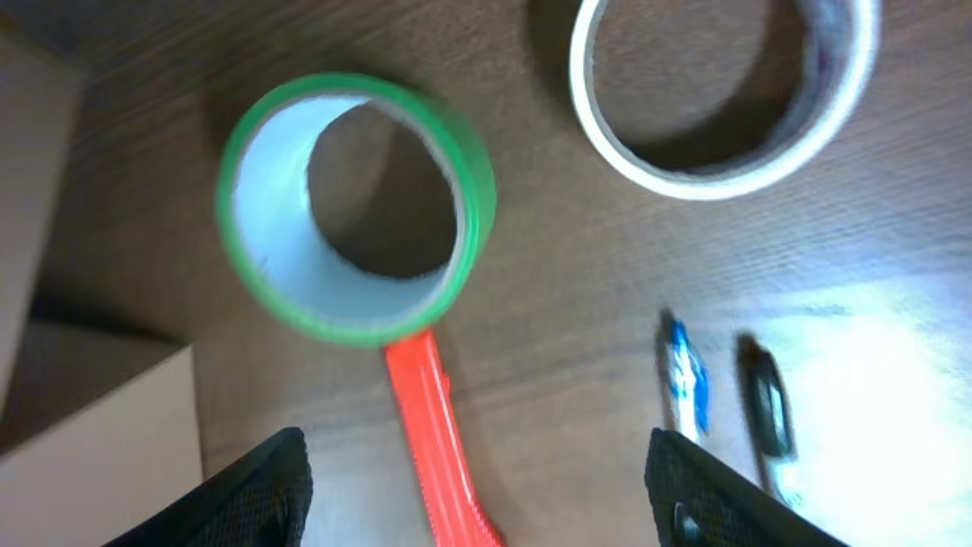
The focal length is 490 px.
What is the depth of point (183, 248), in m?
0.23
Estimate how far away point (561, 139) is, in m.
0.19
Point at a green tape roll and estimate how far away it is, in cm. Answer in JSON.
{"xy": [353, 306], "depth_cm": 18.9}
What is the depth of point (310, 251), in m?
0.20
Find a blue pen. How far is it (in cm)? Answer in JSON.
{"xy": [687, 369], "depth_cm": 20.8}
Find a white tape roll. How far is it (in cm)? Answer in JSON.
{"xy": [825, 90], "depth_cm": 16.1}
